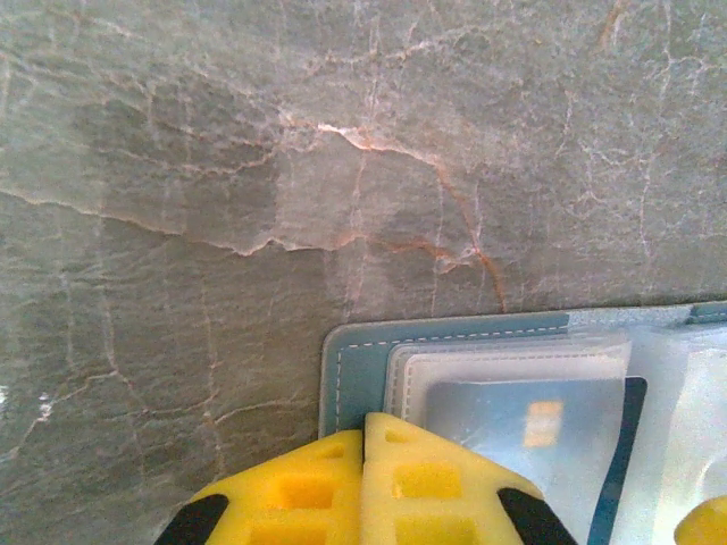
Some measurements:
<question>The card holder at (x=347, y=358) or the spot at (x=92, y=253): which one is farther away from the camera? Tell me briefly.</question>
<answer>The card holder at (x=347, y=358) sits farther back.</answer>
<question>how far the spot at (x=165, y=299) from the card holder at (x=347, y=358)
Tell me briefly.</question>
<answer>Estimated: 3.6 centimetres.</answer>
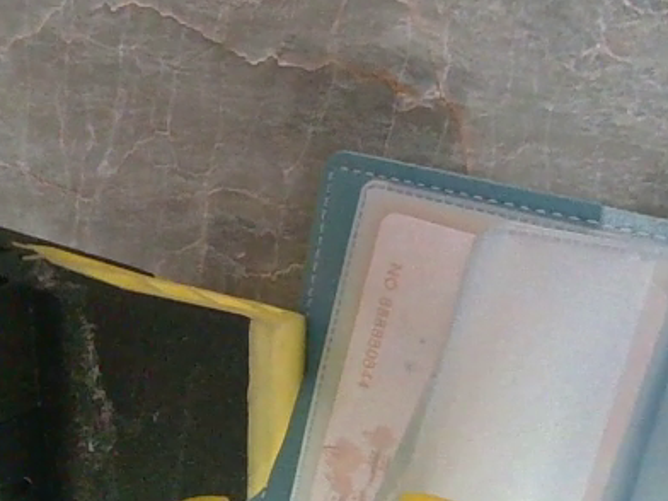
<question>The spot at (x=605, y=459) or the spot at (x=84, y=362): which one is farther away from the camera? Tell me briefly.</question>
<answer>The spot at (x=605, y=459) sits farther back.</answer>
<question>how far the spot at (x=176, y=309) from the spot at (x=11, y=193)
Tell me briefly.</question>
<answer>Estimated: 13.0 centimetres.</answer>
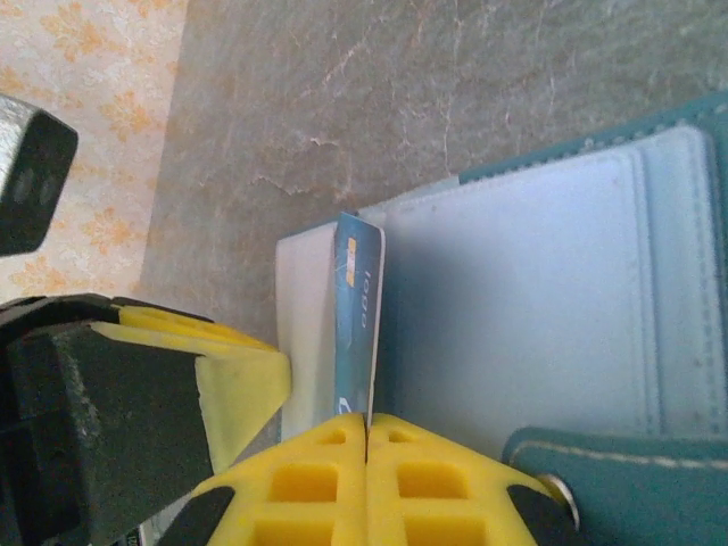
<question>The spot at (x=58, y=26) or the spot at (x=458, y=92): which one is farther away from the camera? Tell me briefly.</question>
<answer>The spot at (x=58, y=26) sits farther back.</answer>
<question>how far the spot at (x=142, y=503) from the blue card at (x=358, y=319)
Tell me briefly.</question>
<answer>Estimated: 8.2 centimetres.</answer>
